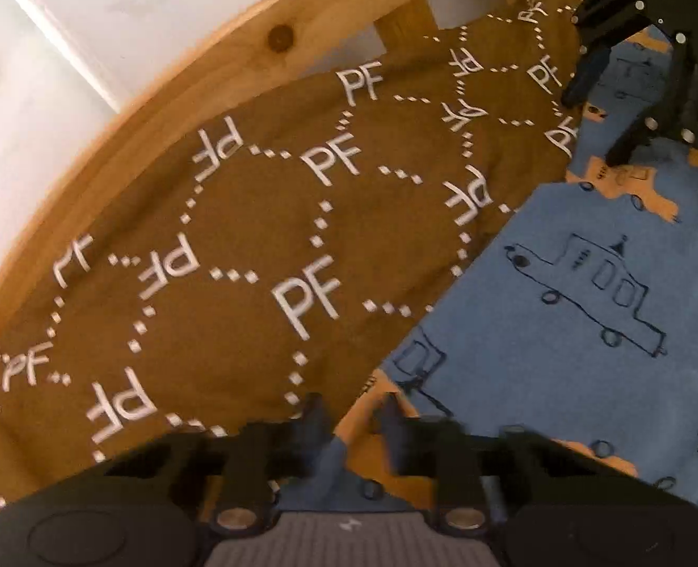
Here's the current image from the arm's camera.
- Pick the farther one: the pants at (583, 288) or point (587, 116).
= point (587, 116)
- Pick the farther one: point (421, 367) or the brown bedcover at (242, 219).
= brown bedcover at (242, 219)
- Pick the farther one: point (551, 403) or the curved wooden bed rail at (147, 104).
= curved wooden bed rail at (147, 104)
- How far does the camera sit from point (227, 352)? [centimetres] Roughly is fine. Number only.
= 19
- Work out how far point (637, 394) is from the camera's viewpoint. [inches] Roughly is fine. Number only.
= 5
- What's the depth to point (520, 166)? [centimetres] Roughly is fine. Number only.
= 24
